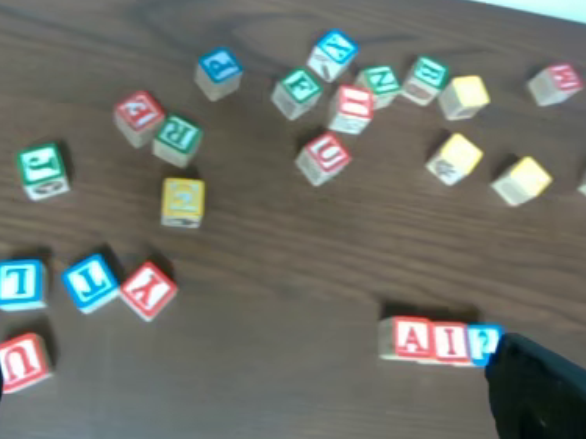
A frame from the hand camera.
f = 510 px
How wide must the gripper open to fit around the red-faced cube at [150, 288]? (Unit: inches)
1.3
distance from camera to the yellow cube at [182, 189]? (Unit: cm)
39.5
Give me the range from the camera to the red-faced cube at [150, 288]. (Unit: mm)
365
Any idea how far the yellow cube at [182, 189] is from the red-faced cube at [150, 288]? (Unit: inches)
3.1
